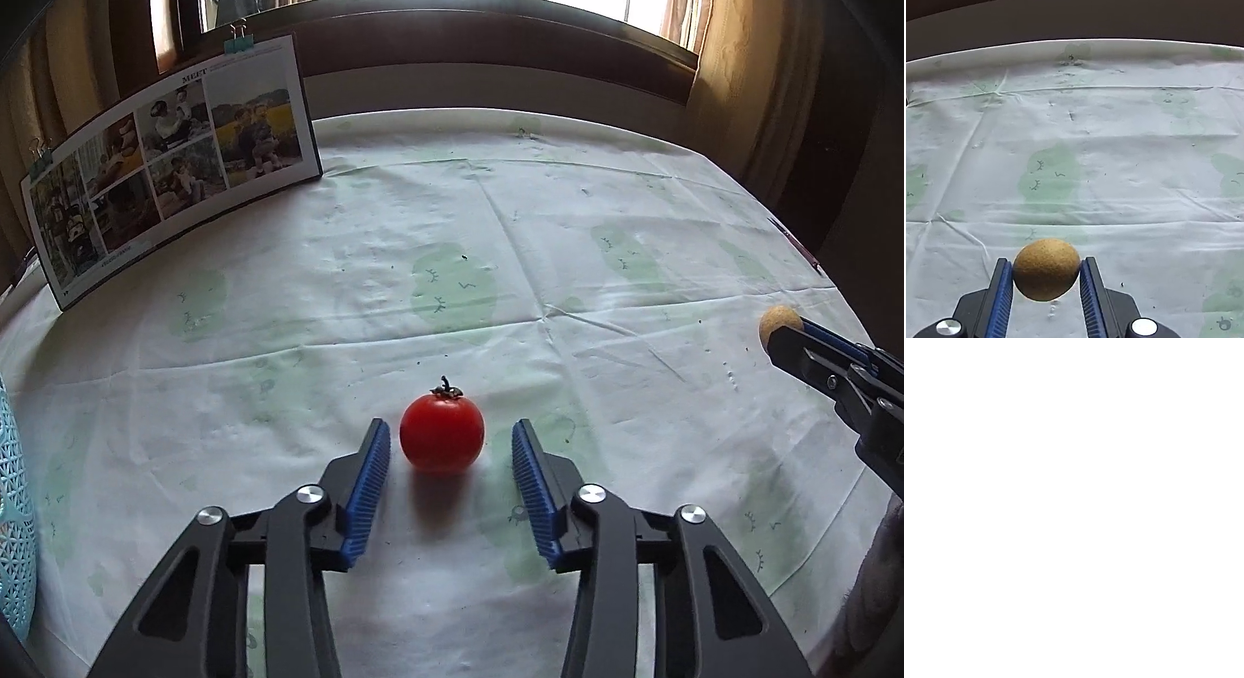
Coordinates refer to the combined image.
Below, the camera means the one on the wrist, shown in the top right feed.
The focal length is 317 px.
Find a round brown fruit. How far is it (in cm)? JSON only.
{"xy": [1046, 268], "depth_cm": 11.4}
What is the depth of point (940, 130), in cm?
30.9
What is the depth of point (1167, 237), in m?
0.180
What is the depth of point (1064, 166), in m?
0.240
